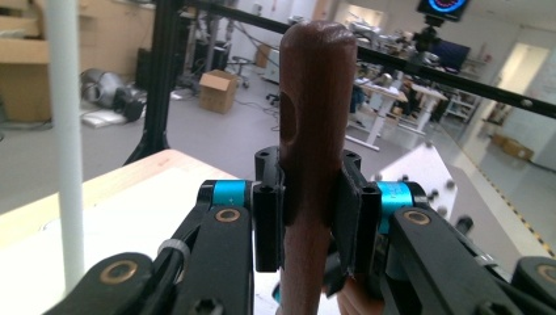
Tell me how far into the scene the pole at (x=66, y=131) sits, measured from the camera.
(A) 5 cm
(B) 3 cm
(C) 24 cm
(D) 11 cm
(C) 24 cm
camera distance: the spot at pixel (x=492, y=176) less than the spot at pixel (x=472, y=205)?
(A) Yes
(B) No
(B) No
Find the depth of the wooden handle at (x=317, y=99).
(A) 24 cm
(B) 8 cm
(C) 14 cm
(D) 5 cm
(B) 8 cm
